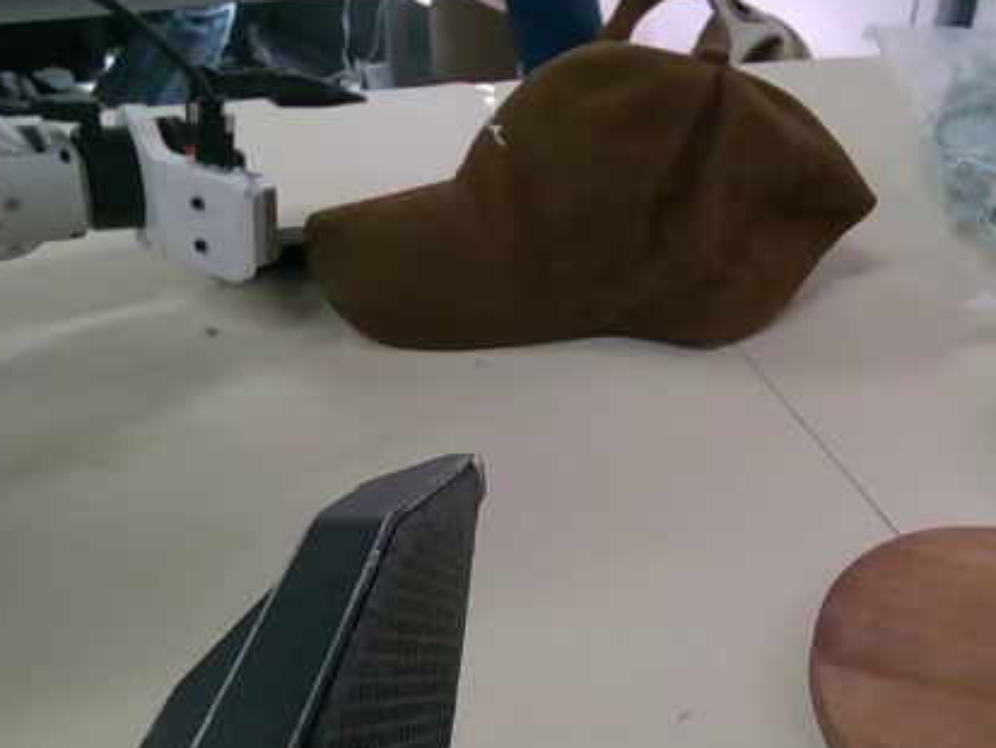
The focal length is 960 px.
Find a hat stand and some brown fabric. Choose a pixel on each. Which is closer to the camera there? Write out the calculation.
Hat stand: at (953, 722), depth: about 30.5 cm
Brown fabric: at (647, 194), depth: about 47.0 cm
Compare the depths: 30.5 < 47.0
Closer to the camera: hat stand
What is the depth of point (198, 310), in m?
0.492
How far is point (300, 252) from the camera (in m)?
0.517
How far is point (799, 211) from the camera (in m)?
0.509
